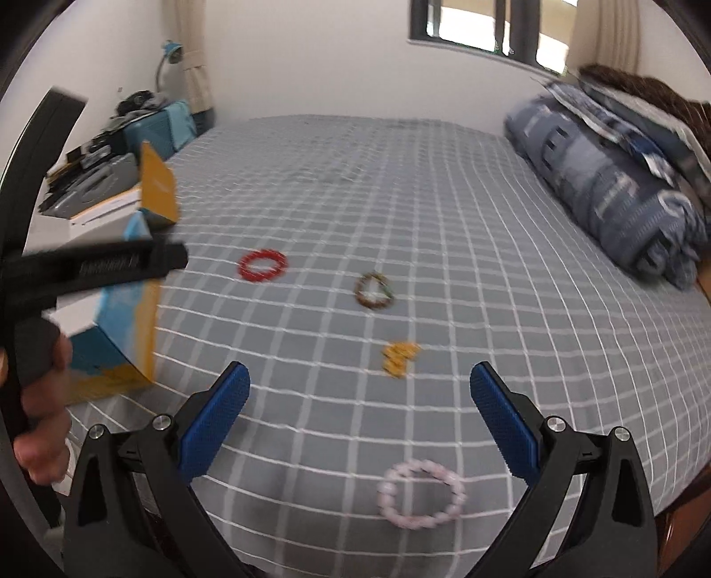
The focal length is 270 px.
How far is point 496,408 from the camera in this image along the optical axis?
8.3cm

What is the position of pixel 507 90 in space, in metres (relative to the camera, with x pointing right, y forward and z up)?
(0.624, 0.823, 0.856)

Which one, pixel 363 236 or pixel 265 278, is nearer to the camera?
pixel 265 278

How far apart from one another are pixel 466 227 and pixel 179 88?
141.0 cm

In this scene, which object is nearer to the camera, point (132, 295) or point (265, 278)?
point (132, 295)

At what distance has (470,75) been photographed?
0.82m

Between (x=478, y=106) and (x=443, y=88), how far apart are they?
6.78 inches

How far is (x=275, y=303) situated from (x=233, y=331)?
0.219 ft

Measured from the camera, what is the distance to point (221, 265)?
1.284 ft

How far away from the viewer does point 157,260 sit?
0.09 meters

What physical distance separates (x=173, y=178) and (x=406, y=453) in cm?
67.0

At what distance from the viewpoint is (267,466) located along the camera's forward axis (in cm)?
19.4

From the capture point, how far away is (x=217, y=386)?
8.5 cm

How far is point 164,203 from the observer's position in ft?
1.34

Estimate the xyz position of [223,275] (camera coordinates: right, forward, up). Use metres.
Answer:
(-0.209, 0.374, 0.022)

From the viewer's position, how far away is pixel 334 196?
1.920 ft
